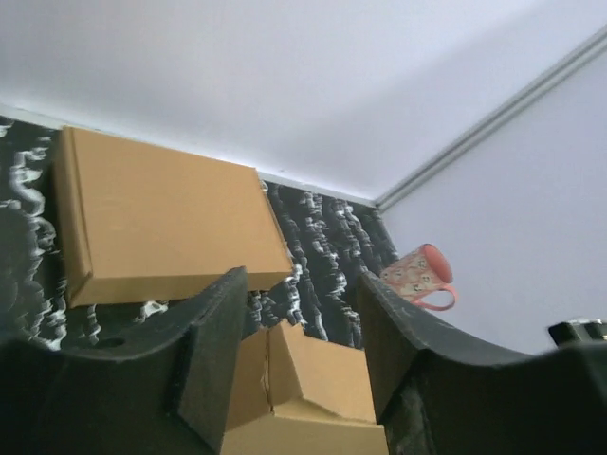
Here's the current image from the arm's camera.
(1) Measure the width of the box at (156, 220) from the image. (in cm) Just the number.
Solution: 18.9
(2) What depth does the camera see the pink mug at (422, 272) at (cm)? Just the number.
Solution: 68.4
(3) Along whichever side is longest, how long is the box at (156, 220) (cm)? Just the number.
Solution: 26.4
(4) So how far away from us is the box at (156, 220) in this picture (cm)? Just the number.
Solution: 40.4
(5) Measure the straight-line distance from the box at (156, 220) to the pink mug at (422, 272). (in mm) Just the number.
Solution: 480
